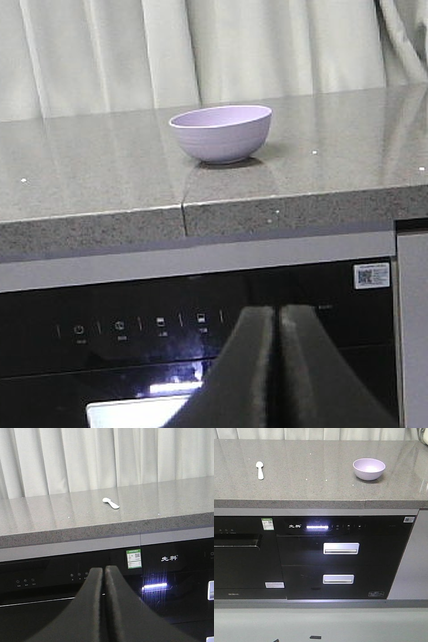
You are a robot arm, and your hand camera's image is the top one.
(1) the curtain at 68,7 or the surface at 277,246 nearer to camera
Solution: surface at 277,246
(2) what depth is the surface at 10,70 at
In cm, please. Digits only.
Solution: 129.5
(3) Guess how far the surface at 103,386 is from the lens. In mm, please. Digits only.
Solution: 771
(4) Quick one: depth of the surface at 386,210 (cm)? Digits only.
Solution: 63.9
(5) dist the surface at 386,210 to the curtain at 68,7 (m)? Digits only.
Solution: 0.865
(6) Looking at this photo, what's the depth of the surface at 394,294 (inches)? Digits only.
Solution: 27.3
